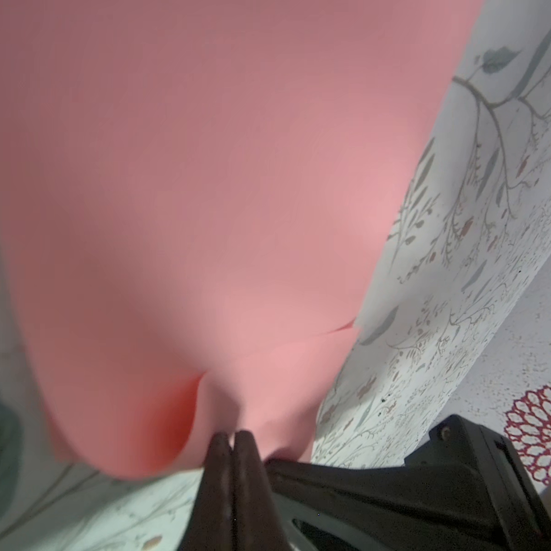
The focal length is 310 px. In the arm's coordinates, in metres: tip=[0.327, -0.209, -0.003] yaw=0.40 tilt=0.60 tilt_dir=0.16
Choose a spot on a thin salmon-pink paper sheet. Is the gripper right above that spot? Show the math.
Thin salmon-pink paper sheet: pixel (267, 193)
Where the gripper would land: (223, 437)
Gap right in the picture ≈ 0.011 m
Gap up in the picture ≈ 0.072 m
Picture right, in the arm's axes = (cos(yaw), sin(yaw)) = (cos(0.40), sin(0.40)) = (0.921, 0.389)
Picture up, in the arm's axes = (-sin(yaw), cos(yaw)) = (-0.389, 0.921)
Move = gap right × picture right + gap up × picture up = 0.011 × (0.921, 0.389) + 0.072 × (-0.389, 0.921) = (-0.018, 0.071) m
New position = tip + move = (0.327, -0.209) + (-0.018, 0.071) = (0.309, -0.138) m
Distance to move = √((-0.018)² + 0.071²) = 0.073 m
Lined up (within 0.02 m)? 0.073 ≥ 0.02, so no
